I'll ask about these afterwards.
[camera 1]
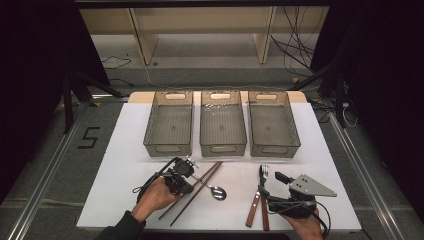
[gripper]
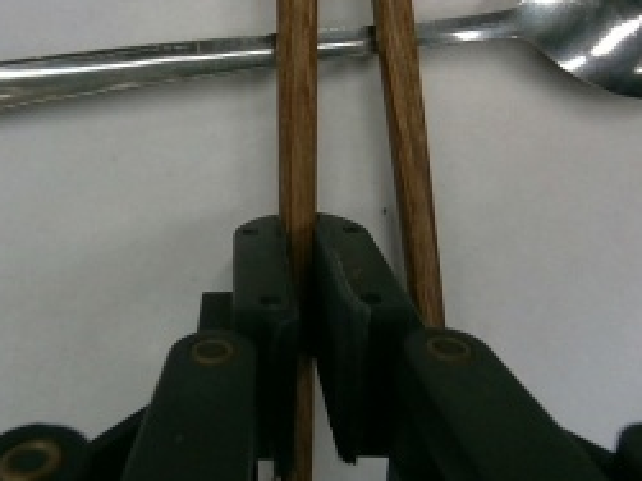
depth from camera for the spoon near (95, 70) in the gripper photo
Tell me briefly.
Somewhere near 102 millimeters.

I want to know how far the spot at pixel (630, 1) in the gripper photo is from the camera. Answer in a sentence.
It's about 121 millimeters away.

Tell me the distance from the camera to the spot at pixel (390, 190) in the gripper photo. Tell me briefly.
Looks like 117 millimeters.

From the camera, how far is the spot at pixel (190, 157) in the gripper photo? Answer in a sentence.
It's about 108 millimeters away.

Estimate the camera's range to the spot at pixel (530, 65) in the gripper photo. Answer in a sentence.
The camera is 122 millimeters from the spot at pixel (530, 65) in the gripper photo.

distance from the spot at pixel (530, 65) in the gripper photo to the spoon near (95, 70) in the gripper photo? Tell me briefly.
Straight line: 90 millimeters.

